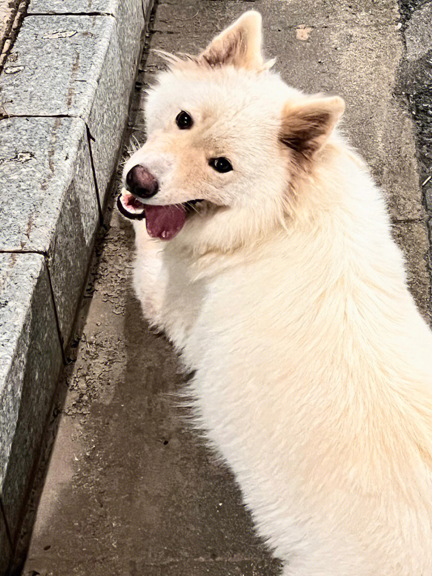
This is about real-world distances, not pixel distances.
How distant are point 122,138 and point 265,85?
4.82ft

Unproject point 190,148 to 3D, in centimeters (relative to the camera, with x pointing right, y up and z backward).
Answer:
(-8, 46, -230)

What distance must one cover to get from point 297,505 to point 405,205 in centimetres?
185

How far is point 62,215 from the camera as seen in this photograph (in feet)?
8.97

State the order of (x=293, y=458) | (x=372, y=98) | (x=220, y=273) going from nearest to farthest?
(x=293, y=458) < (x=220, y=273) < (x=372, y=98)

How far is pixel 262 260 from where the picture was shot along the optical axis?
7.85 feet

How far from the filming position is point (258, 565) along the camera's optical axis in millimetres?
2520

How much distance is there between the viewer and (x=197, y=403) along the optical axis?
269 cm

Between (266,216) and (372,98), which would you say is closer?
(266,216)

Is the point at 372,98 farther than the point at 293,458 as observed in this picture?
Yes

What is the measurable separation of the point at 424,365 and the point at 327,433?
38 centimetres

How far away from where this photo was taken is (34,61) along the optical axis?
3162mm

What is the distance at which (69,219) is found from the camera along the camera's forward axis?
284 centimetres

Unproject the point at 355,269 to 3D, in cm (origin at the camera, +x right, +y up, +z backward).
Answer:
(45, 6, -228)

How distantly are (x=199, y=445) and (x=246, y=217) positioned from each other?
0.96 meters

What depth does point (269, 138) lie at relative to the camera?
227 centimetres

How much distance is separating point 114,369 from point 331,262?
3.74 ft

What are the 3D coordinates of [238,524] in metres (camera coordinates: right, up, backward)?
(0.08, -0.85, -2.61)

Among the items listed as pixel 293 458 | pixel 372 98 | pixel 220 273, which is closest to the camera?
pixel 293 458

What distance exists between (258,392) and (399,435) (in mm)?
459

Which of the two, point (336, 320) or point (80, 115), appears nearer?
point (336, 320)

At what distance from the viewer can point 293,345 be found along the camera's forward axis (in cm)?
221

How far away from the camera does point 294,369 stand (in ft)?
7.13
